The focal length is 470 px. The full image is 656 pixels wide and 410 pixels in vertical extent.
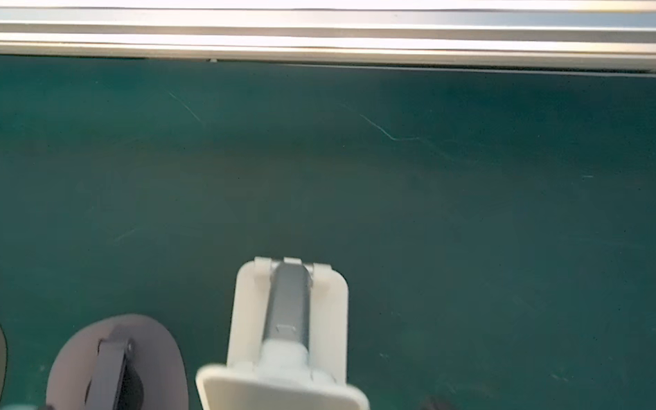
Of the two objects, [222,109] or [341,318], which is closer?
[341,318]

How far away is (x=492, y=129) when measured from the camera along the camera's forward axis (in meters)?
0.342

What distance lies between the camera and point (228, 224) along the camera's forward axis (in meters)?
0.301

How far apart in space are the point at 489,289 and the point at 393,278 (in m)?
0.053

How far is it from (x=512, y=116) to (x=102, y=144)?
287 millimetres

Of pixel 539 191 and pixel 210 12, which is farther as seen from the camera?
pixel 539 191

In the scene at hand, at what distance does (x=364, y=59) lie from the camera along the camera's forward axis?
0.275 meters

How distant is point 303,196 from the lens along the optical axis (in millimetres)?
313

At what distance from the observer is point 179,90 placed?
335mm

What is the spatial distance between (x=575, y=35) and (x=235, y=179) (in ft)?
0.674

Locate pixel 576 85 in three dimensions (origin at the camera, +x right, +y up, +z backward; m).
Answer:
(0.163, 0.079, -0.359)

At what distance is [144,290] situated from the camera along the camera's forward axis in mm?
281

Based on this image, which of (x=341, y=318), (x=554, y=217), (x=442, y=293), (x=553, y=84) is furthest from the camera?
(x=553, y=84)

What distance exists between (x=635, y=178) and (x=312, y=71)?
8.30 inches

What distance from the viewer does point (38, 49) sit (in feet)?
0.848

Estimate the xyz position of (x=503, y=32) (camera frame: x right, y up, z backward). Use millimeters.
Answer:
(89, 88, -269)

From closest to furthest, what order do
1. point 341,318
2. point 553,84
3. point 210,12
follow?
point 210,12
point 341,318
point 553,84

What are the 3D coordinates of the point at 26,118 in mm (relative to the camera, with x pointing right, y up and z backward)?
(-232, 62, -316)

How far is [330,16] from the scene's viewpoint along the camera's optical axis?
25.9 cm

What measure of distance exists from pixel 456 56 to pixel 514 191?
0.096 meters

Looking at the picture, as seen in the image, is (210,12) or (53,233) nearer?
(210,12)

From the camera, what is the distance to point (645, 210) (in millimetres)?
328

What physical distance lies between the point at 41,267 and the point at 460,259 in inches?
10.39
